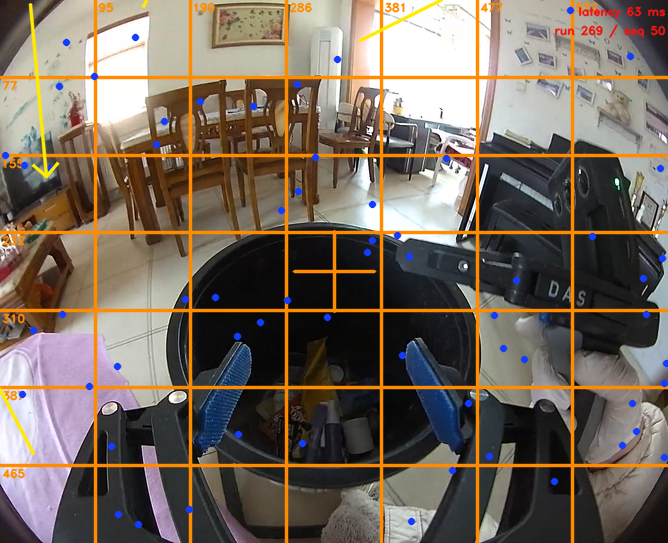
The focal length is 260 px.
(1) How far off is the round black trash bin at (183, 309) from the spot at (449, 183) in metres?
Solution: 3.34
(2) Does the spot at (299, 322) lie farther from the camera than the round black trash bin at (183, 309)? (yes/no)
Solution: yes
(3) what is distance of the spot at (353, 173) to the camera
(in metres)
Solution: 2.68
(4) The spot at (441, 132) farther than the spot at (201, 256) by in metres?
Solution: 1.21
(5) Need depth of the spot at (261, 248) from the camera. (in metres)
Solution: 0.29
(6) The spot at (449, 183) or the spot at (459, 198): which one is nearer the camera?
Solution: spot at (459, 198)
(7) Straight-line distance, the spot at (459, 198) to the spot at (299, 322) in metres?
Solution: 2.66
